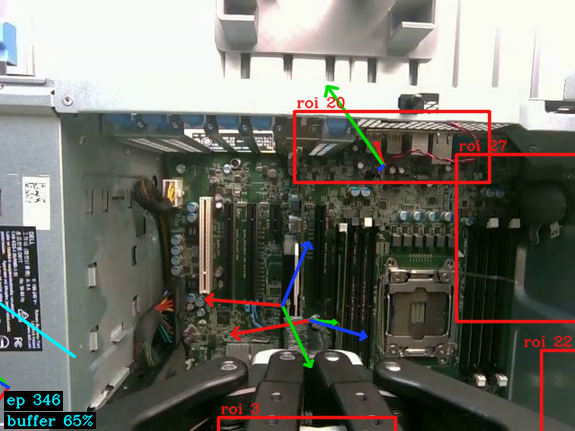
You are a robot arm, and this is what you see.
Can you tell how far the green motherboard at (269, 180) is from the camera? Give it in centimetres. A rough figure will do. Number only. 32
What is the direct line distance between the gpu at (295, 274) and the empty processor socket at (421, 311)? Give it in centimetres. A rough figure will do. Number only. 15
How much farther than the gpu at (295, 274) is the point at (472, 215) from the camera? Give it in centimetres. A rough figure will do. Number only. 7
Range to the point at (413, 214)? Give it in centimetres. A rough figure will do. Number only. 32
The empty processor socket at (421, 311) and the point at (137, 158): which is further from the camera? empty processor socket at (421, 311)
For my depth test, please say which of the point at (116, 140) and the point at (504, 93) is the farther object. point at (116, 140)
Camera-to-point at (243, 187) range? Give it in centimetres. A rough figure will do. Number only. 32
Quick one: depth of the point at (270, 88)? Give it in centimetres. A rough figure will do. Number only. 17
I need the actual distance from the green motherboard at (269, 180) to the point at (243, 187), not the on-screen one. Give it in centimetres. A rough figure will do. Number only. 2
